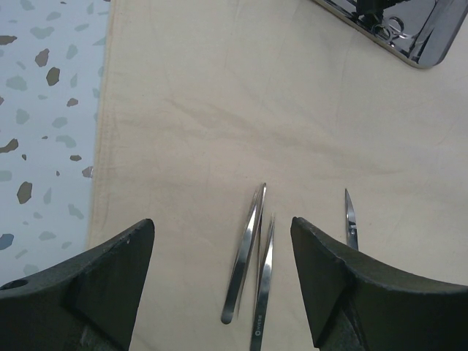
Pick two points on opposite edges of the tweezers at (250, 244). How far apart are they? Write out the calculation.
True size ≈ 13.0 cm
Edge pixels: (227, 323), (266, 191)
Size in the image = √((266 − 227)² + (323 − 191)²) = 138 px
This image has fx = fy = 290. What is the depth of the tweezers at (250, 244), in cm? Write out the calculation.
Distance = focal length × true size / size in the image = 290 × 13.0 / 138 = 27.3 cm
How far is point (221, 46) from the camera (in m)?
0.314
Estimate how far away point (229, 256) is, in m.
0.274
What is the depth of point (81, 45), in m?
0.295
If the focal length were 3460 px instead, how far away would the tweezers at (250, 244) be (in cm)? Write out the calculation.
Distance = focal length × true size / size in the image = 3460 × 13.0 / 138 = 325.9 cm
